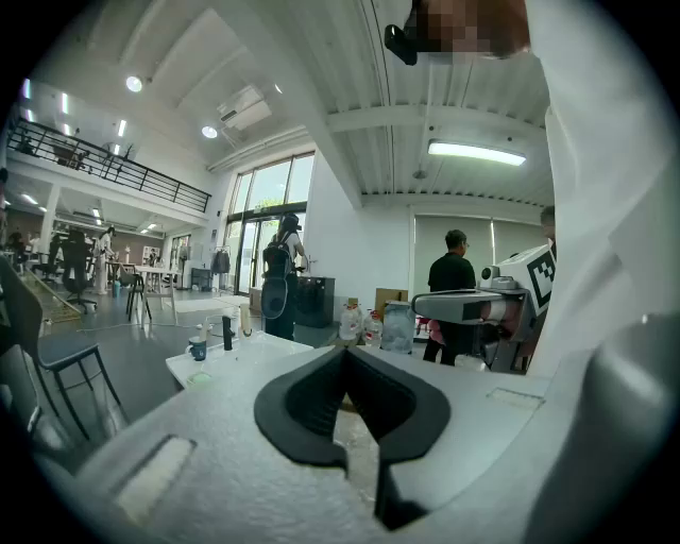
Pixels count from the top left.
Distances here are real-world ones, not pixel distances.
The distance of the spot at (x=413, y=284) from the spot at (x=395, y=336) is about 1.08 m.
From the lens, the spot at (x=447, y=142) is about 1.18 m away.
The spot at (x=426, y=134) and the spot at (x=447, y=142) sit about 0.26 m from each other.
Between the spot at (x=395, y=336) and the spot at (x=413, y=284), the lens is nearest to the spot at (x=395, y=336).
